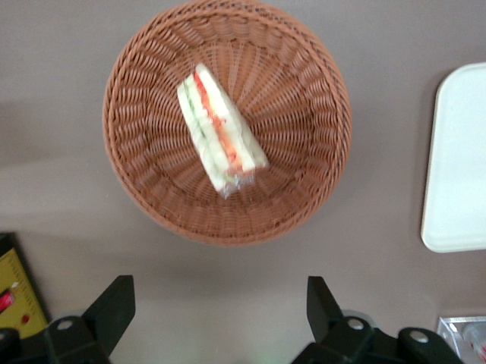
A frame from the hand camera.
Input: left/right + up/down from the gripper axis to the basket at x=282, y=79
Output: right 5.9 cm, up 14.8 cm
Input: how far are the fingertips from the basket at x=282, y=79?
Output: 27.1 cm
